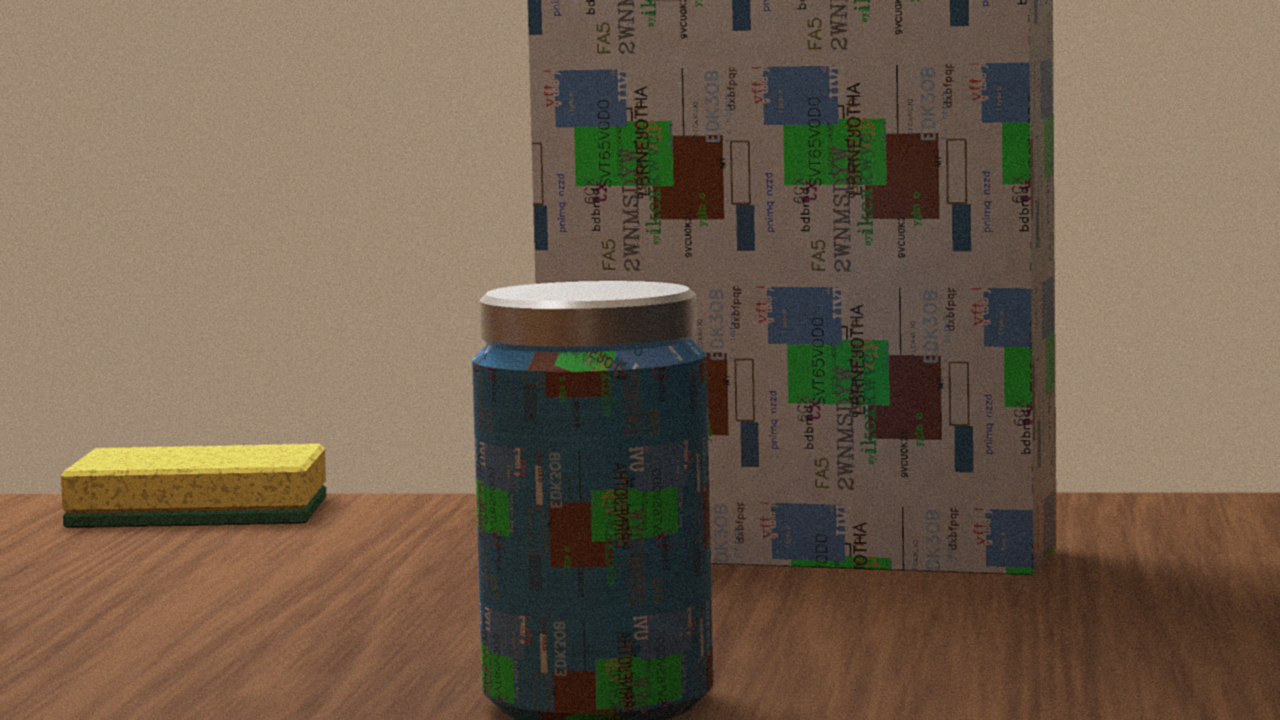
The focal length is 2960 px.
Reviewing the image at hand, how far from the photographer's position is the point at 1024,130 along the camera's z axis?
1.07 meters

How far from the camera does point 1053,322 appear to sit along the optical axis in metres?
1.13

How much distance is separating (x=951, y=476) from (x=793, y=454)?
6.1cm

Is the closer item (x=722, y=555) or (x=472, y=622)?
(x=472, y=622)

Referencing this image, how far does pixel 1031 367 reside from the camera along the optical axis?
1.08 m

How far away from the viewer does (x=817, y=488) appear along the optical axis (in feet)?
3.65

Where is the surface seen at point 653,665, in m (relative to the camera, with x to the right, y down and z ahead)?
(0.004, 0.090, 0.872)

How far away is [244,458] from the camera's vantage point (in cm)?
126.3

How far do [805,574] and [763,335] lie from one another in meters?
0.09

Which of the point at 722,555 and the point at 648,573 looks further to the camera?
the point at 722,555

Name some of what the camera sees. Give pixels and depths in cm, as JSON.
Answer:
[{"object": "sponge", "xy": [194, 486], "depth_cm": 123.7}]

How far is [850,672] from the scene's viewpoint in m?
0.94

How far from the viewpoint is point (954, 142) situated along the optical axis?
1.08 meters

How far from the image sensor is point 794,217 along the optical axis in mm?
1101

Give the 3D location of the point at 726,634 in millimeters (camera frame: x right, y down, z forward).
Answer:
(29, 93, 1002)

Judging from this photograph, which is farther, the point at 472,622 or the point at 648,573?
the point at 472,622

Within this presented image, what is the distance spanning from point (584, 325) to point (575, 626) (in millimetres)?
89

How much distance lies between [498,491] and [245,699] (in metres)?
0.12
